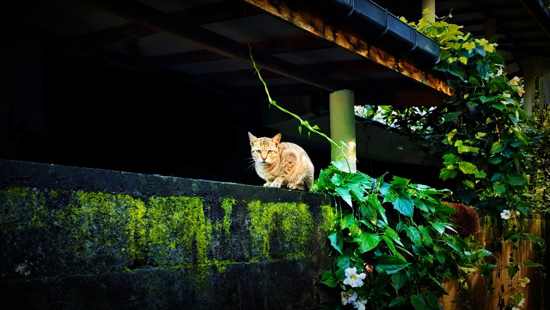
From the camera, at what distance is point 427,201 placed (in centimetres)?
359

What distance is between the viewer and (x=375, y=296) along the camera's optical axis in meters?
2.98

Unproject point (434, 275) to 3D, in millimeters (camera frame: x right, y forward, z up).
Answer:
(1161, 3658, -874)

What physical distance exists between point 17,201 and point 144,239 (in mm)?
496

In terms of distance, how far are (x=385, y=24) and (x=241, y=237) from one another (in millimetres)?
2330

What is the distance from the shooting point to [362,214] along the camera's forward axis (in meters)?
3.09

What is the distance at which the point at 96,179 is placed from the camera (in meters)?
1.78

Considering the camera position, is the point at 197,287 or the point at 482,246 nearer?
the point at 197,287

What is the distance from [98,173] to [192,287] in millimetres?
613

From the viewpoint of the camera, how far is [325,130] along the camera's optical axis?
6.58 metres

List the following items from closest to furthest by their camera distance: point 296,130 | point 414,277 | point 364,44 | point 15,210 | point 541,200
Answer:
point 15,210, point 414,277, point 364,44, point 296,130, point 541,200

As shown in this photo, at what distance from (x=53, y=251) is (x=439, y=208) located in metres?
2.83

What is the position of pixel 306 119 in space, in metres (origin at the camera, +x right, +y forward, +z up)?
(0.40, 6.29, 0.45)

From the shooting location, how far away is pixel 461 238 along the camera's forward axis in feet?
13.0

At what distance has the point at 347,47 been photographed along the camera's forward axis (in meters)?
3.78

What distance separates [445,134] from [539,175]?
3500 mm

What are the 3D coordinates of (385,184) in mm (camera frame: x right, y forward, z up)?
(740, 3365, -196)

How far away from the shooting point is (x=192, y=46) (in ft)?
14.3

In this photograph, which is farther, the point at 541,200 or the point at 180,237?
the point at 541,200

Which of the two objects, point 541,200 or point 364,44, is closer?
point 364,44

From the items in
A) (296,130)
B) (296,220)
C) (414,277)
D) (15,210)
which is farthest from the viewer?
(296,130)

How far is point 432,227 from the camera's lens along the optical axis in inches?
143

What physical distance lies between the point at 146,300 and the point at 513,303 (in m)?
5.11
